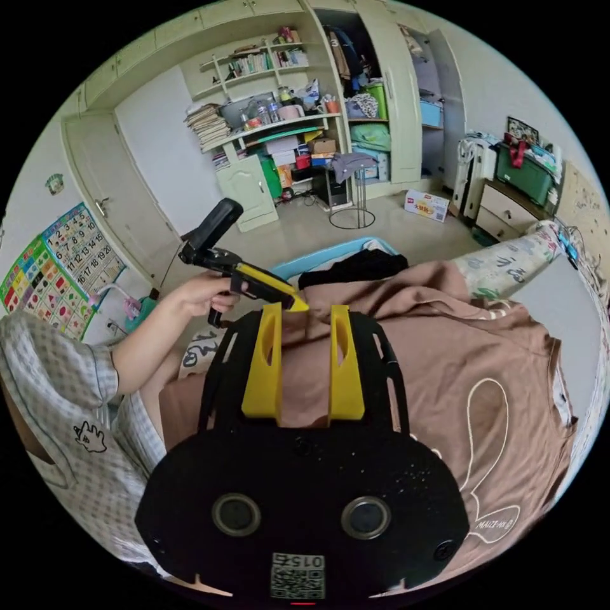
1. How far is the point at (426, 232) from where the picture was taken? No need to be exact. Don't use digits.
one hundred thirty centimetres
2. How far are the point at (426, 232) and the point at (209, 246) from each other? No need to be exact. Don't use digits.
one hundred seventy-three centimetres
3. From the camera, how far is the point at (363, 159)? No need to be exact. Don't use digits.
one hundred two centimetres
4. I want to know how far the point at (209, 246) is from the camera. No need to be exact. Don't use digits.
twenty-two centimetres
